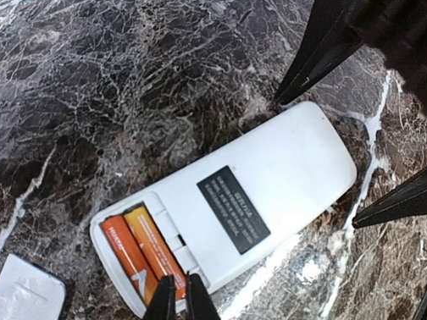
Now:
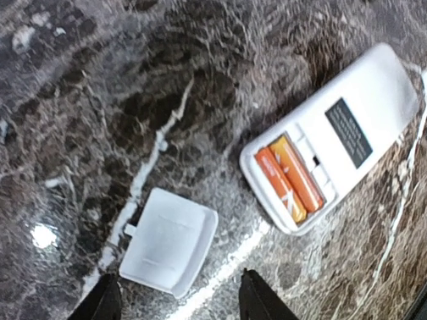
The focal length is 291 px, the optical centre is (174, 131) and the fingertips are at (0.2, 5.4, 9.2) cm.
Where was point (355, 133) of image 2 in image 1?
[243, 210]
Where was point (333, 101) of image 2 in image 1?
[214, 169]
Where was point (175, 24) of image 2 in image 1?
[48, 90]
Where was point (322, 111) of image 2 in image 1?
[194, 181]
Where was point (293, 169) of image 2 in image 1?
[149, 246]
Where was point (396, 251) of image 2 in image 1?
out of view
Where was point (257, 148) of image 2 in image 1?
[104, 217]
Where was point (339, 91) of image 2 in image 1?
[225, 158]
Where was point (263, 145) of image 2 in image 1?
[112, 214]
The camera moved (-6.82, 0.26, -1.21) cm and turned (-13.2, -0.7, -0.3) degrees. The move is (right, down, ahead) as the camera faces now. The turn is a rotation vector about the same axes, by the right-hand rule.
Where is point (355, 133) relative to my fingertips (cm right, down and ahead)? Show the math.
Match in image 1: (243, 210)
Lens distortion: too large to triangulate
Depth ≈ 13.6 cm
Right of the camera ≈ 9.8 cm
Down from the camera ≈ 0.1 cm
Offset = (right, down, depth) - fingertips = (9.8, 0.1, 13.6) - (0.2, 5.4, 9.2) = (9.6, -5.3, 4.4) cm
Would closing now pinch that exact spot? no
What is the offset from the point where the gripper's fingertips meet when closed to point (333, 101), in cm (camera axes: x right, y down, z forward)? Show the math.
Match in image 1: (214, 169)
Lens distortion: too large to triangulate
Depth ≈ 13.7 cm
Right of the camera ≈ 8.4 cm
Down from the camera ≈ -1.6 cm
Offset = (right, down, depth) - fingertips = (8.4, -1.6, 13.7) - (0.2, 5.4, 9.2) = (8.2, -7.0, 4.5) cm
Would closing now pinch that exact spot? no
